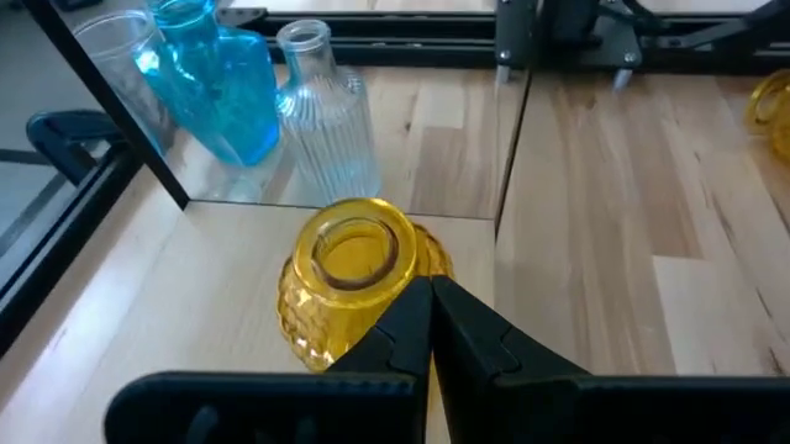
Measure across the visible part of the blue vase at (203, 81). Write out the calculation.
True span ≈ 8.0 cm
Opposite edges: (173, 117), (247, 32)
Span in the image = √((247 - 173)² + (117 - 32)²) = 113 px
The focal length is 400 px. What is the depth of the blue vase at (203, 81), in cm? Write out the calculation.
Depth = focal length · true span / span in the image = 400 · 8.0 / 113 = 28.3 cm
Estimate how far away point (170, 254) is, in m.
0.24
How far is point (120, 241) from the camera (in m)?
0.30
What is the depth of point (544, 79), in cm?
38.1
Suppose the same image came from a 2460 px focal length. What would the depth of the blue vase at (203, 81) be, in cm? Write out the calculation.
Depth = focal length · true span / span in the image = 2460 · 8.0 / 113 = 174.2 cm
